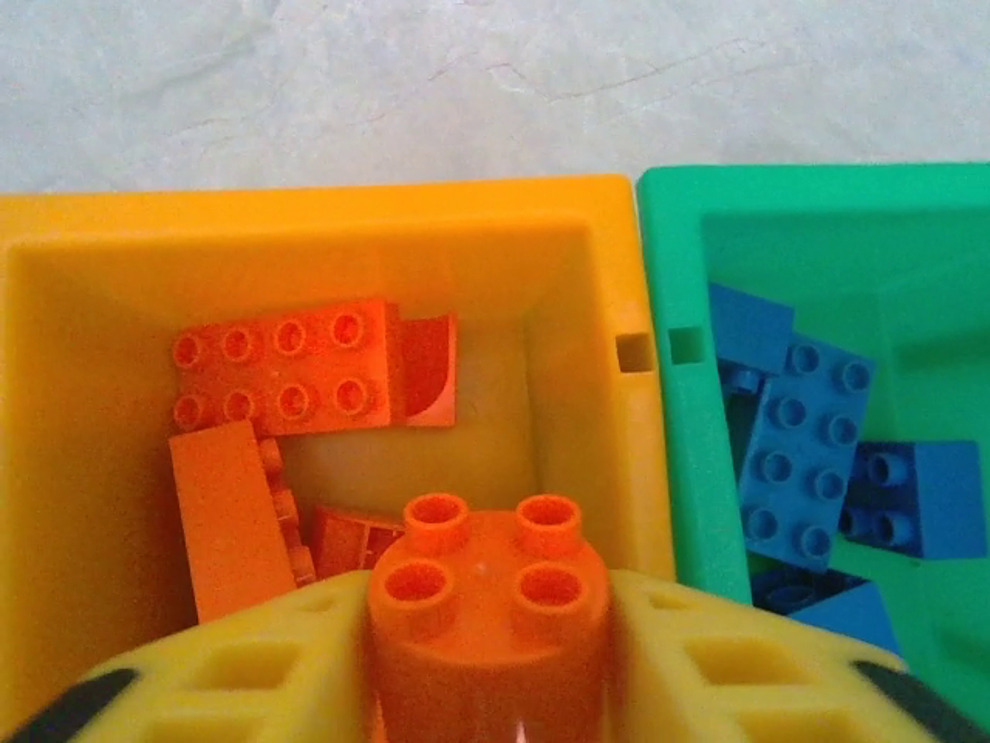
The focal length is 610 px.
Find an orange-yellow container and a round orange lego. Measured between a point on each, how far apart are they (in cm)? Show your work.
Orange-yellow container: at (311, 209), depth ≈ 11.0 cm
Round orange lego: at (483, 595), depth ≈ 7.7 cm
Difference across the image ≈ 6.6 cm
Depth difference = 11.0 - 7.7 = 3.3 cm
Straight-line distance = √(difference across the image² + depth difference²) = √(6.6² + 3.3²) = 7.4 cm
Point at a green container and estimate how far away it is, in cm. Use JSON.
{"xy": [805, 186], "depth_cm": 11.8}
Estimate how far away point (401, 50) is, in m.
0.20
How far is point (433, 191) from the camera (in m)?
0.11
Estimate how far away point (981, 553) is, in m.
0.16
